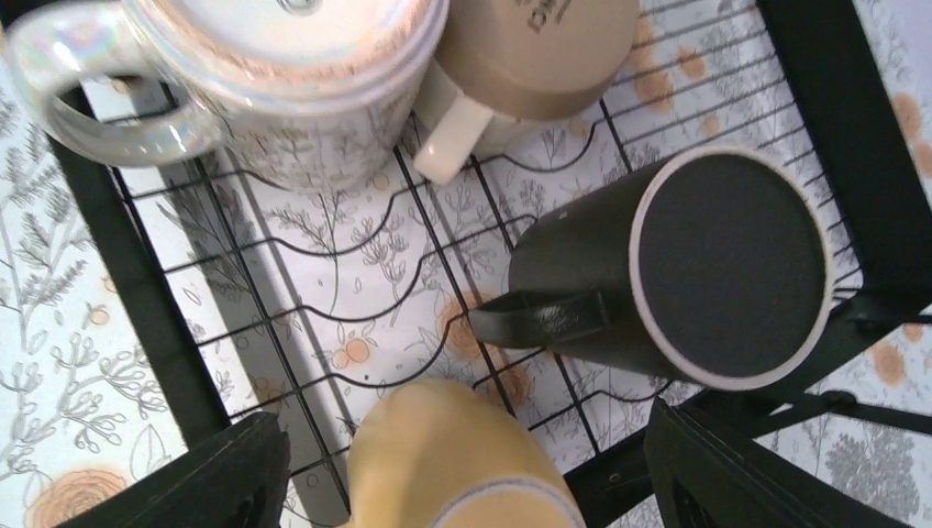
Input: On which side should I place a label so it sits over the mug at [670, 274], left or right? Format: JSON
Output: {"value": "right"}
Input: Say the dish rack at [862, 182] is blown rightward. Does it drift toward the middle or the edge of the image? Format: JSON
Output: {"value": "the edge"}
Input: Would a person facing the camera need to reach to their left to get the mug? Format: JSON
Output: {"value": "yes"}
